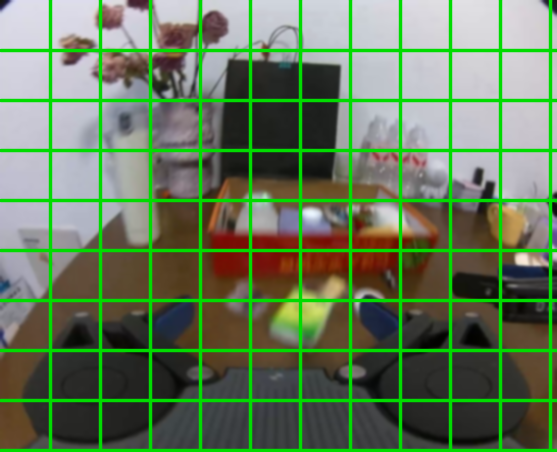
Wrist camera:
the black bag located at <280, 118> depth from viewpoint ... 526 mm
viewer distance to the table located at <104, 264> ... 345 mm
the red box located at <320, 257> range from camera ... 333 mm
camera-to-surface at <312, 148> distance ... 551 mm
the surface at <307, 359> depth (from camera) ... 233 mm
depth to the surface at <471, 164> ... 678 mm
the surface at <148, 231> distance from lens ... 396 mm
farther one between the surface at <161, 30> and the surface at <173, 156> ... the surface at <173, 156>
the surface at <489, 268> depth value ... 381 mm
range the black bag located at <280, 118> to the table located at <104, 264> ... 448 mm
